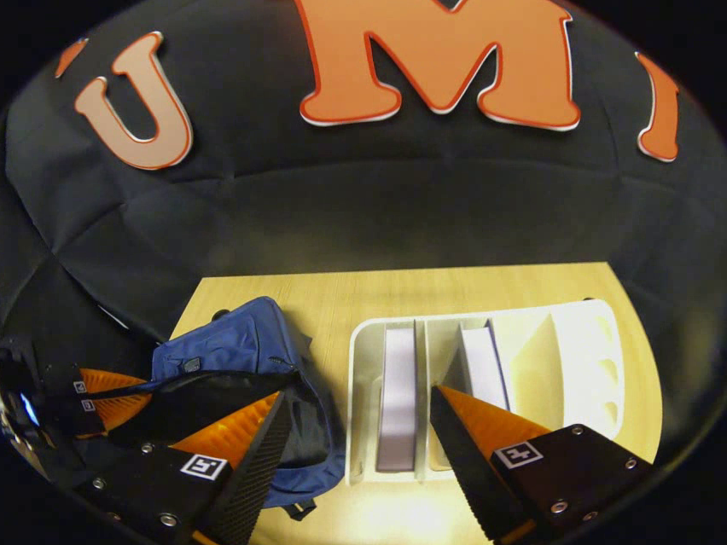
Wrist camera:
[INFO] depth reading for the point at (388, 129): 297 mm.
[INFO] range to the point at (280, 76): 223 mm.
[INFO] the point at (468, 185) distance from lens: 373 mm.
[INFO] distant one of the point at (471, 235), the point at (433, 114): The point at (471, 235).
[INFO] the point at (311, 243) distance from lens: 536 mm.
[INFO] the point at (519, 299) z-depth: 514 mm.
